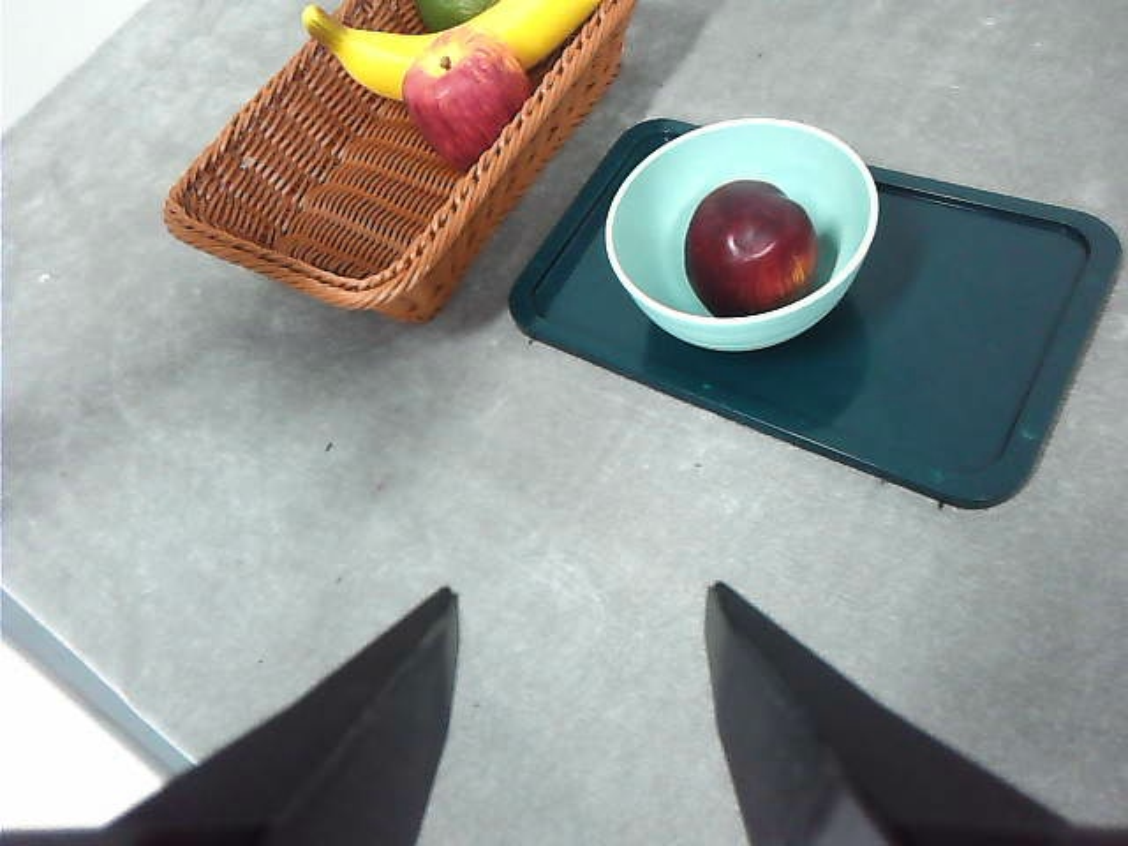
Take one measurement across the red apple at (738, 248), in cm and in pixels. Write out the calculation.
True span ≈ 5.9 cm
Edge pixels: (685, 262), (814, 230)
Span in pixels = sqrt((814 - 685)^2 + (262 - 230)^2) = 133 px
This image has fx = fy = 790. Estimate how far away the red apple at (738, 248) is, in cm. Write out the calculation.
Distance from the camera = focal length * true span / span in pixels = 790 * 5.9 / 133 = 35.0 cm
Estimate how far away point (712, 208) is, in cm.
36.8
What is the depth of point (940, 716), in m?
0.297
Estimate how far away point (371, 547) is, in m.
0.390
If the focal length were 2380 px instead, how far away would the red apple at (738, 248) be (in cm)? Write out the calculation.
Distance from the camera = focal length * true span / span in pixels = 2380 * 5.9 / 133 = 105.6 cm
